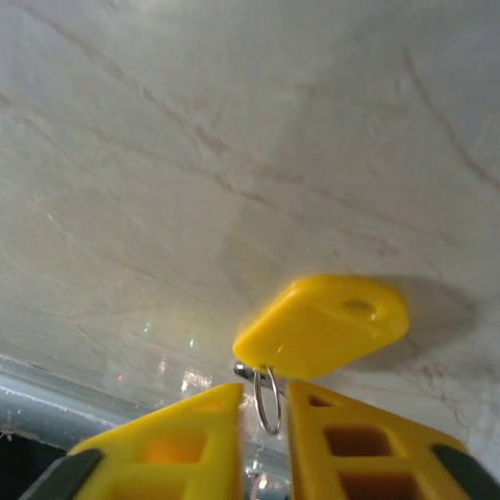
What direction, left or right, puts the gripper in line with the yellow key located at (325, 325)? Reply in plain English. Should be right.
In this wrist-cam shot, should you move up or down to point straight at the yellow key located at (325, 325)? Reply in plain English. Direction: up.
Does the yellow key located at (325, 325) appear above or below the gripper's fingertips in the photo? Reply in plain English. In the photo, the yellow key located at (325, 325) is above the gripper's fingertips.
